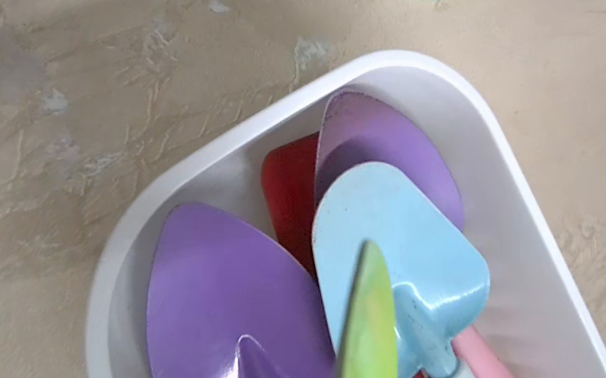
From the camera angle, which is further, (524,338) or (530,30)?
(530,30)

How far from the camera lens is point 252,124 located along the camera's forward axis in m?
0.17

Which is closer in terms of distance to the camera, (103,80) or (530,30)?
(103,80)

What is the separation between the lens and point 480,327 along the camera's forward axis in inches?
10.66

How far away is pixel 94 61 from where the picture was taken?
20.6cm

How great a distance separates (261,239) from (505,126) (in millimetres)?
172

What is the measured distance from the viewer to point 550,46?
12.61 inches

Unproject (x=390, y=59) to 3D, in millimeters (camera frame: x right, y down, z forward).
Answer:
(33, -45, 191)

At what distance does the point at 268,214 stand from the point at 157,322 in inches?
2.56

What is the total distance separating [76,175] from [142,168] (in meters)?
0.02

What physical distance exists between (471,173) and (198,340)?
132 millimetres

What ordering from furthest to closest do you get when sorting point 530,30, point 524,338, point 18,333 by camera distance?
point 530,30 > point 524,338 > point 18,333

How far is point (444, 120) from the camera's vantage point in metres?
0.23

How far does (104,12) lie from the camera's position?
20.9cm

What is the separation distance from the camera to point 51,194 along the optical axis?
199 millimetres

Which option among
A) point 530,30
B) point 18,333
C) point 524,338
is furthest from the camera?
point 530,30

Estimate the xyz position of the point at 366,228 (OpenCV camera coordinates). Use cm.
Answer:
(2.3, 1.3, 19.1)

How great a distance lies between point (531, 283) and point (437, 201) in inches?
2.84

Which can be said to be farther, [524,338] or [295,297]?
[524,338]

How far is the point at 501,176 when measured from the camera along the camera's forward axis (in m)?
0.23

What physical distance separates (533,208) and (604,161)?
0.491 feet

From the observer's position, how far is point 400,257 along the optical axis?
0.20 meters

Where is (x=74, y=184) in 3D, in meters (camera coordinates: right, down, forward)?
(-0.085, -0.003, 0.203)
